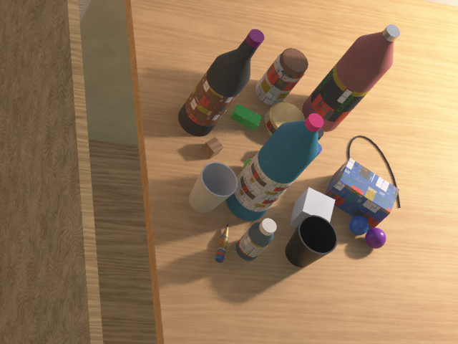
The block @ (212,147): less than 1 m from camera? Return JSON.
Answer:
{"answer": false}
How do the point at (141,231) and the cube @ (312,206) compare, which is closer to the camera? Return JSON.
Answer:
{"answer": "cube @ (312,206)"}
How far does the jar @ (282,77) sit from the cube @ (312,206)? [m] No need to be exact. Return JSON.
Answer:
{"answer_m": 0.3}
